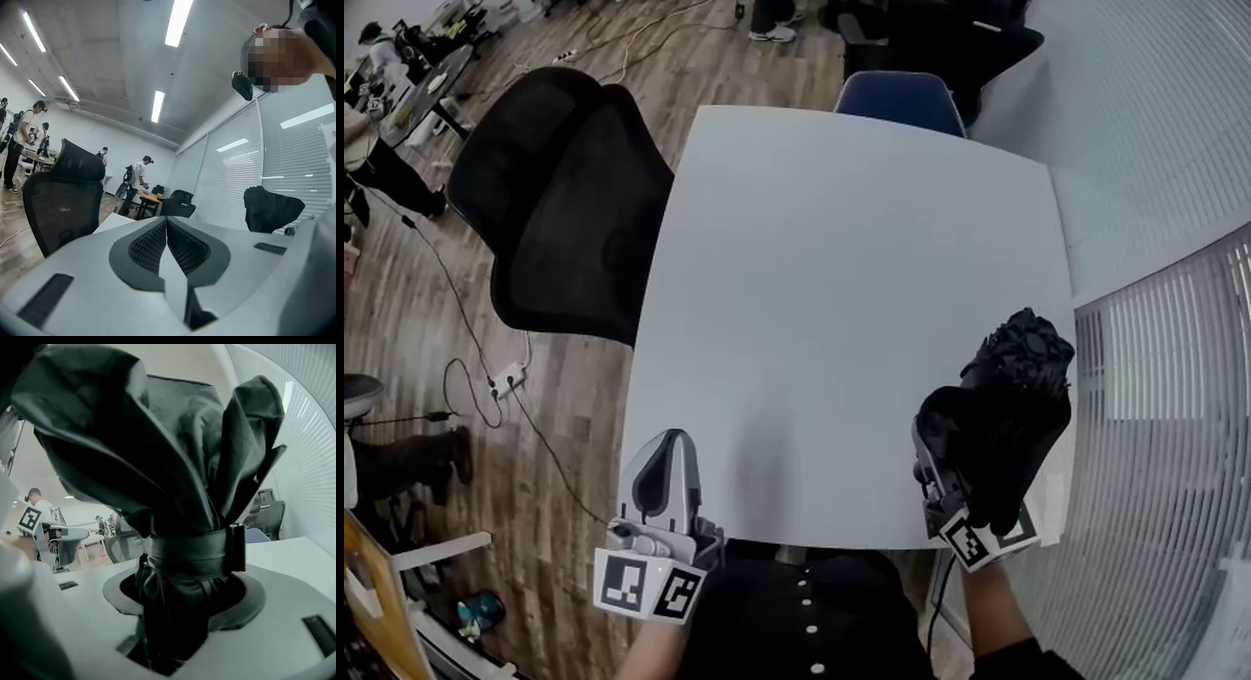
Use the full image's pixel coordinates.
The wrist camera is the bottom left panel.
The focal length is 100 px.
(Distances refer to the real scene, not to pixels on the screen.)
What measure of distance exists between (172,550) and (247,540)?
3.007 feet

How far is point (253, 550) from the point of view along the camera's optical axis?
507 millimetres

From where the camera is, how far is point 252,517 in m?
0.763

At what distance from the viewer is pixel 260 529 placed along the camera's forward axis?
0.738m

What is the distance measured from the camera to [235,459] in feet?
0.188

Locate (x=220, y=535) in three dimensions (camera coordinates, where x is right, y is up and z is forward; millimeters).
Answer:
(44, -21, 75)

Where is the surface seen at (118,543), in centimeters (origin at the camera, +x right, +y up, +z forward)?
(-33.7, -20.8, 63.6)

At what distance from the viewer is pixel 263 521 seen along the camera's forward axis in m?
0.710

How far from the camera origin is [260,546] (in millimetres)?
520

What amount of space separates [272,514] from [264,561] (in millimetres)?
635

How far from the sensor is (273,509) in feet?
2.115

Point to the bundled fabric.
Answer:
(169, 488)

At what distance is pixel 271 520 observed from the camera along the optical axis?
67.9cm

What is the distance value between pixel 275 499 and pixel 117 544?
1.437m
